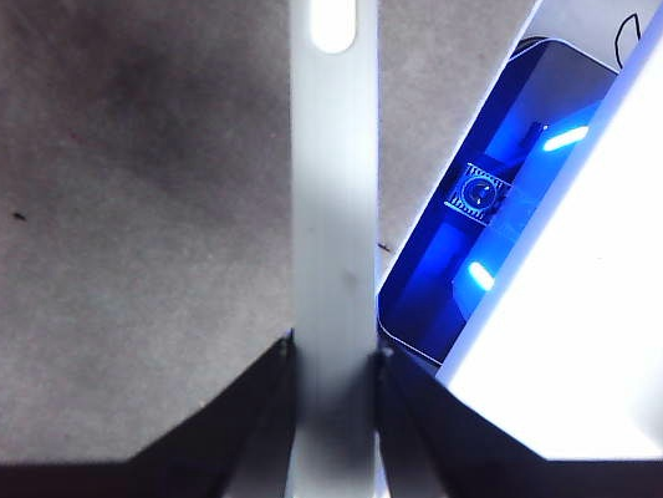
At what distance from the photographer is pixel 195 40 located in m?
0.235

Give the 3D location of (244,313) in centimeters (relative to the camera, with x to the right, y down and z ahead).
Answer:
(-3.9, 2.9, 25.2)

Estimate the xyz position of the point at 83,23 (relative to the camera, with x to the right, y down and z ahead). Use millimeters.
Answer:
(-102, -94, 234)

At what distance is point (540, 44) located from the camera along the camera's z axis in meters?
0.860

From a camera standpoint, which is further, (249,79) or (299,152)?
(249,79)

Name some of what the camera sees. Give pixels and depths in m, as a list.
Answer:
- blue-lit panel [513, 199]: 0.823 m

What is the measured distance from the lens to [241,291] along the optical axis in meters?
0.250

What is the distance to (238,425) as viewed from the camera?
90mm

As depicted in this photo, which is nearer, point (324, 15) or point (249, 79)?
point (324, 15)

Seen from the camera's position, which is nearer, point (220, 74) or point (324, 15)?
point (324, 15)

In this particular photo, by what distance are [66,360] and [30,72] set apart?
0.125m

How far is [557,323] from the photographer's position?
0.819ft

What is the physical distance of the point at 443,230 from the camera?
88.3cm

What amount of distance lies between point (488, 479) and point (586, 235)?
0.674 feet

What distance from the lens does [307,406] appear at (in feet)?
0.379

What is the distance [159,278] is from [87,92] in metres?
0.084

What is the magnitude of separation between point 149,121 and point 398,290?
70.4 cm

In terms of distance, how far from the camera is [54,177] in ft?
0.799
